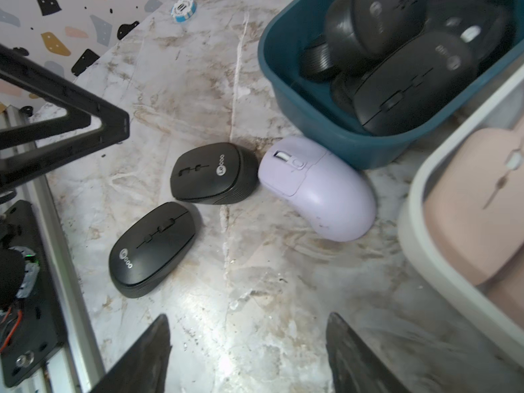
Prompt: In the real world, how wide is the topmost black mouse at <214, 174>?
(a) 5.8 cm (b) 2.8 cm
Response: a

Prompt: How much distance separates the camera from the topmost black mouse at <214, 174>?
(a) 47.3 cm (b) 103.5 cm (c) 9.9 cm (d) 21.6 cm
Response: d

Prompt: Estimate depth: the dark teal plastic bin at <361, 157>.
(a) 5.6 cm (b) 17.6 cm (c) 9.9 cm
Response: b

